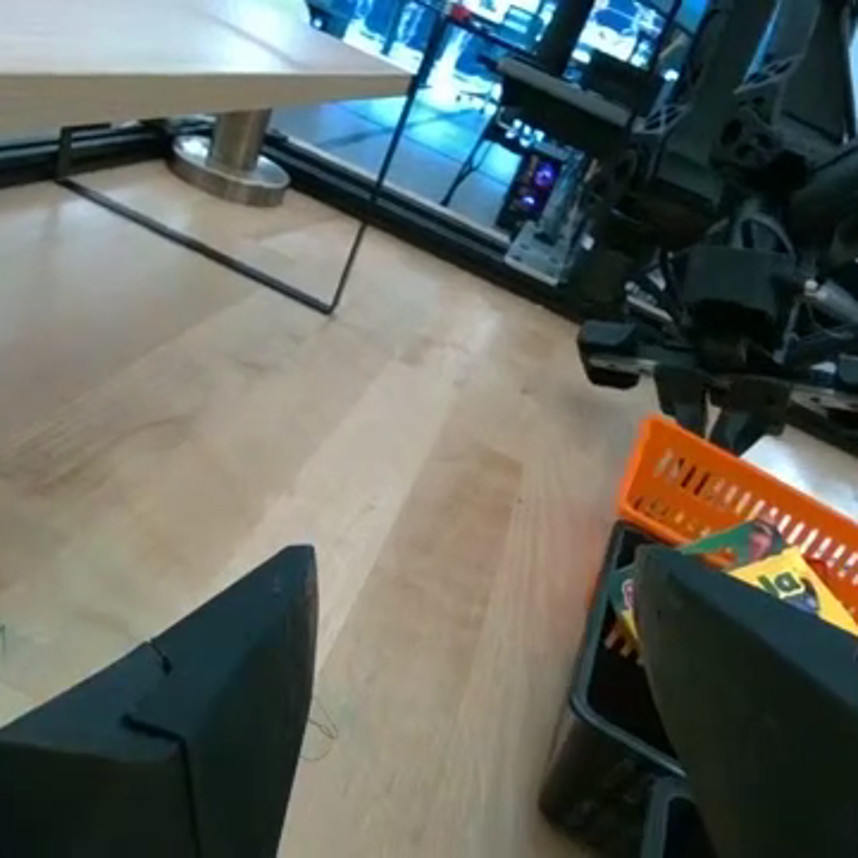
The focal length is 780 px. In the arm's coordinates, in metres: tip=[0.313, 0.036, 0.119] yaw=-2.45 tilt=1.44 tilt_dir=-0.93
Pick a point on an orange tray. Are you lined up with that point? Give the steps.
Orange tray: at (694, 489)
Spot straight below the gripper: below the picture
Offset right in the picture: about 0.174 m
Offset up in the picture: about 0.238 m
Picture right, in the arm's axes = (cos(yaw), sin(yaw)) = (cos(-2.45), sin(-2.45)) = (-0.770, -0.638)
Picture up, in the arm's axes = (-sin(yaw), cos(yaw)) = (0.638, -0.770)
Move = offset right * picture right + offset up * picture up = 0.174 * (-0.770, -0.638) + 0.238 * (0.638, -0.770) = (0.018, -0.294) m
New position = tip + move = (0.313, 0.036) + (0.018, -0.294) = (0.331, -0.258) m
Length of the move = sqrt(0.018^2 + (-0.294)^2) = 0.295 m
Lined up (within 0.02 m)? 0.295 >= 0.02, so no
